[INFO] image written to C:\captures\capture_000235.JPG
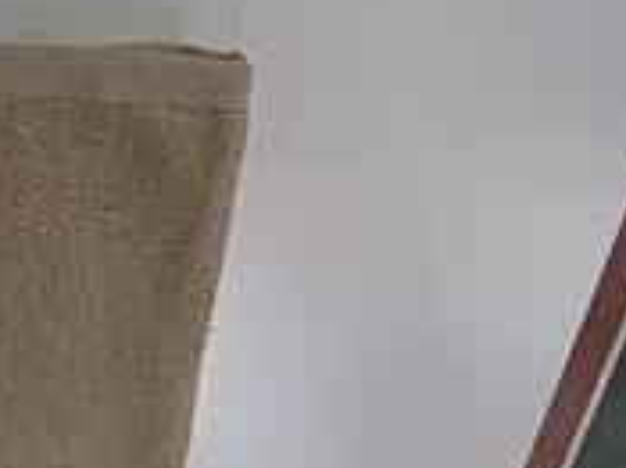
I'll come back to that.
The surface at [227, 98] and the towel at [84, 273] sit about 8 centimetres from each other.
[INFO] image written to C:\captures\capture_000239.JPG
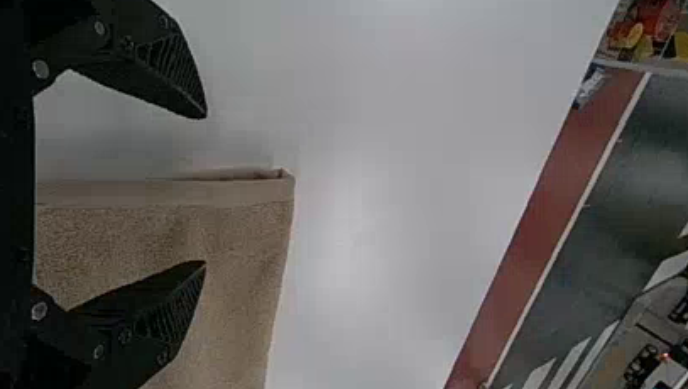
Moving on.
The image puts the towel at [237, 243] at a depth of 25 centimetres.
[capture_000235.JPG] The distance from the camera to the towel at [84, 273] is 25 centimetres.
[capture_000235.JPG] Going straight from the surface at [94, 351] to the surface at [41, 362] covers 2 centimetres.
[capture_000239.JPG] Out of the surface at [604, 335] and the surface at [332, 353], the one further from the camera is the surface at [604, 335].
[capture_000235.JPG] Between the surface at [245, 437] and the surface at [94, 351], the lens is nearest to the surface at [94, 351].
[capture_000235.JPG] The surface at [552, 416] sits 309 centimetres from the camera.
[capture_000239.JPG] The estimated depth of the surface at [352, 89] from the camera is 26 centimetres.
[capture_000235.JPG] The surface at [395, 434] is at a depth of 48 centimetres.
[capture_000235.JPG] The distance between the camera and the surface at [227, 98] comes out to 25 centimetres.
